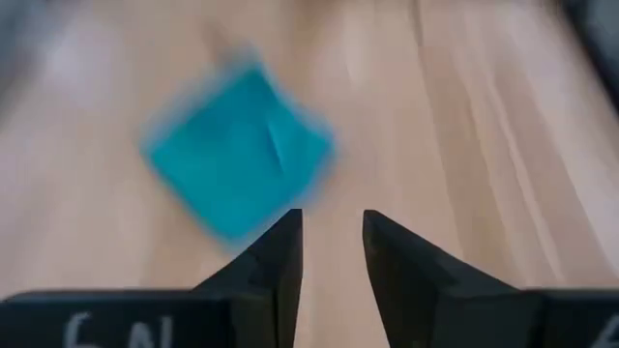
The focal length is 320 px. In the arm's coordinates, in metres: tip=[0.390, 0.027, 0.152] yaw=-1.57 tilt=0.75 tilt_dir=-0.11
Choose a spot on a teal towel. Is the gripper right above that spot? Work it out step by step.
Teal towel: pixel (239, 158)
Spot straight below the gripper: (302, 268)
Offset right in the image ≈ -0.060 m
Offset up in the image ≈ 0.099 m
Image right, in the arm's axes = (cos(yaw), sin(yaw)) = (cos(-1.57), sin(-1.57)) = (0.001, -1.000)
Image up, in the arm's axes = (-sin(yaw), cos(yaw)) = (1.000, 0.001)
Move = offset right × image right + offset up × image up = -0.060 × (0.001, -1.000) + 0.099 × (1.000, 0.001) = (0.099, 0.060) m
New position = tip + move = (0.390, 0.027) + (0.099, 0.060) = (0.489, 0.087) m
Length of the move = √(0.099² + 0.060²) = 0.116 m
Lined up (within 0.02 m)? 0.116 ≥ 0.02, so no
